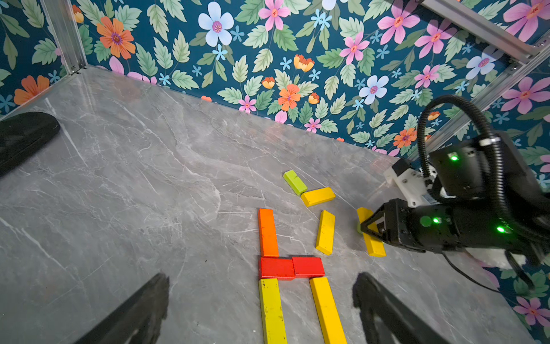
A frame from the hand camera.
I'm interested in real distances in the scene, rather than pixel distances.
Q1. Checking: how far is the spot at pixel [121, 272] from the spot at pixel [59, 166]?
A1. approx. 211 mm

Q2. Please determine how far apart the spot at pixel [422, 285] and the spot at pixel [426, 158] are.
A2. approx. 322 mm

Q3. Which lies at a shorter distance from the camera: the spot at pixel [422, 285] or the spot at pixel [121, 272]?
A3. the spot at pixel [121, 272]

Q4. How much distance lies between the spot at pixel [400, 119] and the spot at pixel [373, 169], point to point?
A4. approx. 206 mm

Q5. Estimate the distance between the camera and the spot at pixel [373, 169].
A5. approx. 662 mm

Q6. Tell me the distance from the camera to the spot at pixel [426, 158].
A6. approx. 256 mm

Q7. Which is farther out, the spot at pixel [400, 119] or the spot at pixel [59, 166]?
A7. the spot at pixel [400, 119]

